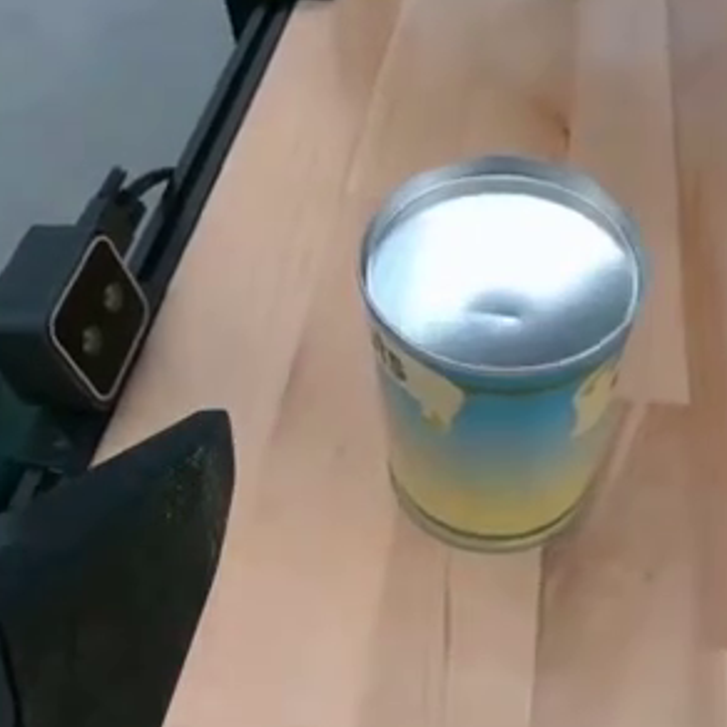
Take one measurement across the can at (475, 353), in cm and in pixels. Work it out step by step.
Physical span ≈ 5.6 cm
Endpoints: (374, 353), (621, 353)
Apparent span = 621 − 374 = 247 px
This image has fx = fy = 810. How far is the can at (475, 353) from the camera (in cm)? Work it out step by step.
Distance from the camera = focal length × physical span / apparent span = 810 × 5.6 / 247 = 18.4 cm
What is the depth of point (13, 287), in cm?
24.7
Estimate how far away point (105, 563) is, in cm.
7.2
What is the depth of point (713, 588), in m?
0.24
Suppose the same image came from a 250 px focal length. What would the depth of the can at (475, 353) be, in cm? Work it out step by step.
Distance from the camera = focal length × physical span / apparent span = 250 × 5.6 / 247 = 5.7 cm
